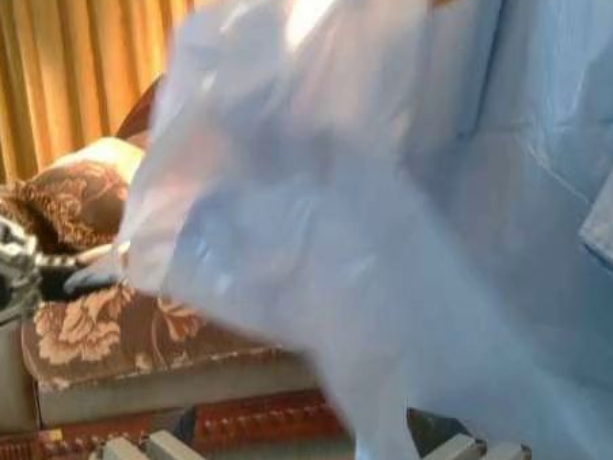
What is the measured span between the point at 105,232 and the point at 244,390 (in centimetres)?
45.4

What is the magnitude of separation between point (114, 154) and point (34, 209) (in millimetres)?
325

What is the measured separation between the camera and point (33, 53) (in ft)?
7.623

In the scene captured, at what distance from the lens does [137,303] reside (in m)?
0.903

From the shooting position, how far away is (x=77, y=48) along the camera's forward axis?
7.774 feet

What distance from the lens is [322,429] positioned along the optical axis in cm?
99.3

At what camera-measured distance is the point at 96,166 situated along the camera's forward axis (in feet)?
3.784

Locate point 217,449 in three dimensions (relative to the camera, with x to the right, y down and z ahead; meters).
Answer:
(-0.208, 0.384, 0.991)

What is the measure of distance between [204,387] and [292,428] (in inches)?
8.50

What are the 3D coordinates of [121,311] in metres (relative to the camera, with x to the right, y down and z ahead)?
(-0.394, 0.129, 0.903)

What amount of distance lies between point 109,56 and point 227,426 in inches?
77.80

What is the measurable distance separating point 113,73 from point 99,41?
0.461 feet

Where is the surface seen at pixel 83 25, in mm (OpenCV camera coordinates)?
(-1207, -828, 2356)

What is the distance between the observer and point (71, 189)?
3.496 ft

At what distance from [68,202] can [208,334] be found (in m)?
0.458

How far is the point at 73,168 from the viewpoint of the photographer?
1112mm

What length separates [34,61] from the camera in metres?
2.333

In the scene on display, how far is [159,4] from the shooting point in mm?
2374
